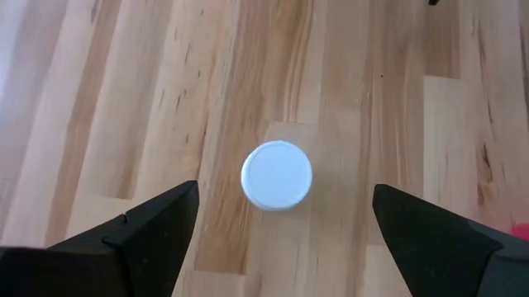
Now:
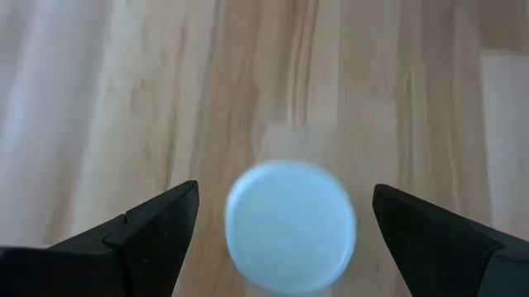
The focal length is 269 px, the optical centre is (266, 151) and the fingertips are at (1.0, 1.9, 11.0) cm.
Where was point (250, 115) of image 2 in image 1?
[258, 116]
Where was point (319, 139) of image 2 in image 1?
[305, 135]
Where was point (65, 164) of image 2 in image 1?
[131, 148]
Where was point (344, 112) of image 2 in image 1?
[323, 116]
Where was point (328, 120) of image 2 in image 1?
[312, 121]
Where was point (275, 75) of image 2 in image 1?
[276, 88]
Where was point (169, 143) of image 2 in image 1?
[202, 133]
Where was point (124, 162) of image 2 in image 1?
[171, 146]
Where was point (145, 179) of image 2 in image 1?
[185, 157]
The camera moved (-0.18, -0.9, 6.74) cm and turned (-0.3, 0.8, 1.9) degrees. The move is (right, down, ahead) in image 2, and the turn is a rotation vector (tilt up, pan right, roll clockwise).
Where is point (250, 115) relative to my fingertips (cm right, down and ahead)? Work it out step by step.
In image 1: (258, 116)
Lens distortion: small
With the camera's turn undone = (258, 116) rotated by (0.3, -0.8, -1.9) degrees = (253, 115)
Disparity in x = 253 - 250 = 3 px, too small to triangulate
Depth ~ 15.0 cm
Right of the camera = (x - centre x) * depth / focal length = (250 - 266) * 15.0 / 269 = -0.9 cm
Down from the camera = (y - centre y) * depth / focal length = (115 - 151) * 15.0 / 269 = -2.0 cm
Offset = (right, down, depth) - fingertips = (-0.9, -2.0, 15.0) - (1.0, 1.9, 11.0) = (-1.9, -3.9, 4.0) cm
If I closed now, would that point be between the fingertips? no
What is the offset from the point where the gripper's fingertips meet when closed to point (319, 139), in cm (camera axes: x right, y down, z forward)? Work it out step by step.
In image 1: (305, 135)
Lens distortion: small
With the camera's turn undone = (305, 135) rotated by (0.3, -0.8, -1.9) degrees = (301, 132)
Disparity in x = 301 - 319 = -18 px
Pixels from centre = 301 - 266 = 35 px
Depth = (focal length * move right - pixels from centre * move ahead) / disparity = (269 * (-0.18) - 35 * 6.74) / (-18) = (-48.42 - 235.9) / (-18) = -284.32 / (-18) = 15.8 cm
Right of the camera = (x - centre x) * depth / focal length = (319 - 266) * 15.8 / 269 = 3.1 cm
Down from the camera = (y - centre y) * depth / focal length = (139 - 151) * 15.8 / 269 = -0.7 cm
Offset = (right, down, depth) - fingertips = (3.1, -0.7, 15.8) - (1.0, 1.9, 11.0) = (2.1, -2.6, 4.8) cm
If I closed now, would that point be between the fingertips? no
